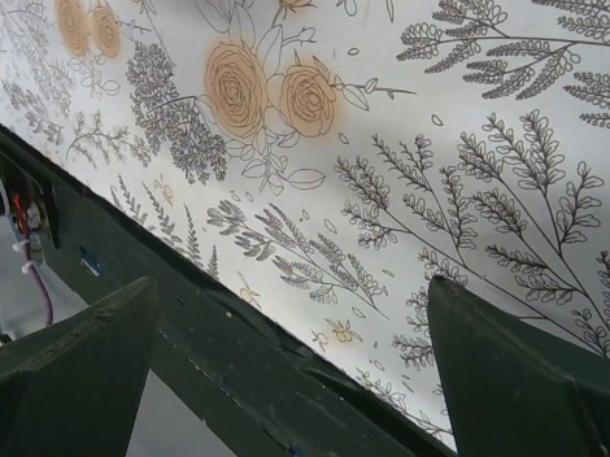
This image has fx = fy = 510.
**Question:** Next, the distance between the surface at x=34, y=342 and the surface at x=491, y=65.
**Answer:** 12.4 cm

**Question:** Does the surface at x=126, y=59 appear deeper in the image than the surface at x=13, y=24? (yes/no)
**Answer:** no

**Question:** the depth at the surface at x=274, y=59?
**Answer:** 18.7 cm

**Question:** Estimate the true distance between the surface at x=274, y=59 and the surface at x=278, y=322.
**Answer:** 12.4 cm

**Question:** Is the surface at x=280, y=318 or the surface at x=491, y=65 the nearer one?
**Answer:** the surface at x=491, y=65

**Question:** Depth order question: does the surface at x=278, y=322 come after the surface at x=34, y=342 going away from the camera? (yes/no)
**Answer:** yes

